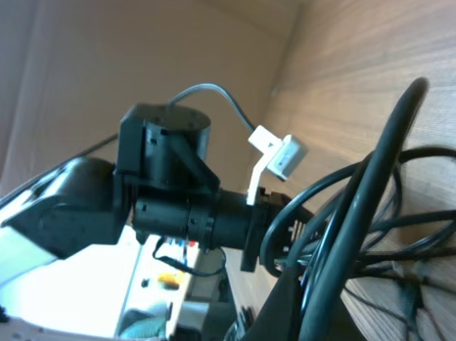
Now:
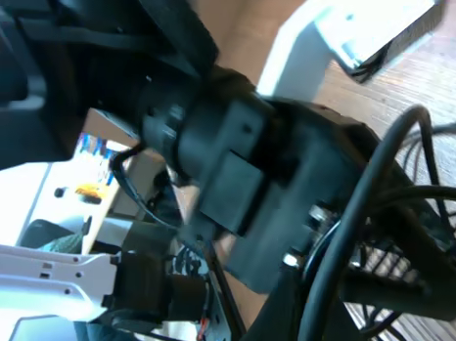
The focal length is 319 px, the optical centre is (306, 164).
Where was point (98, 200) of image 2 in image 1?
[176, 286]
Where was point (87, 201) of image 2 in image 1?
[168, 288]
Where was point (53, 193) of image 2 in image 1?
[140, 284]
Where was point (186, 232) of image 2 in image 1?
moved
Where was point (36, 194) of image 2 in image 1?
[128, 287]
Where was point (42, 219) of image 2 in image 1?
[134, 308]
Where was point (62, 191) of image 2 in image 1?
[147, 281]
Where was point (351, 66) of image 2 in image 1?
moved
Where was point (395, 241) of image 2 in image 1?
moved
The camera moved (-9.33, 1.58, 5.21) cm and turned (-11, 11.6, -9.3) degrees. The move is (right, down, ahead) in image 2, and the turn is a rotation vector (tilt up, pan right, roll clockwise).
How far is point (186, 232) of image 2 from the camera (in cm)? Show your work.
In image 1: it moved, so can't triangulate
Depth ≈ 12.0 cm
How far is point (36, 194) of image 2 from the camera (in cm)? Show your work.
In image 1: (128, 287)
Lens distortion: small
Without the rotation = (128, 287) rotated by (11, -11.6, 9.3) degrees = (28, 196)
Shift in x = 28 − 36 = -8 px, too small to triangulate
Depth ≈ 194.2 cm
